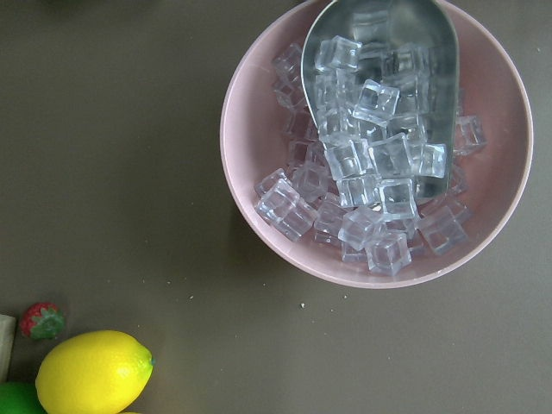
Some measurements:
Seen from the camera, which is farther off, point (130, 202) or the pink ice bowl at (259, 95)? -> Point (130, 202) is the more distant one.
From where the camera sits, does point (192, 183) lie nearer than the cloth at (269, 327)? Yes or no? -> I can't spot any cloth.
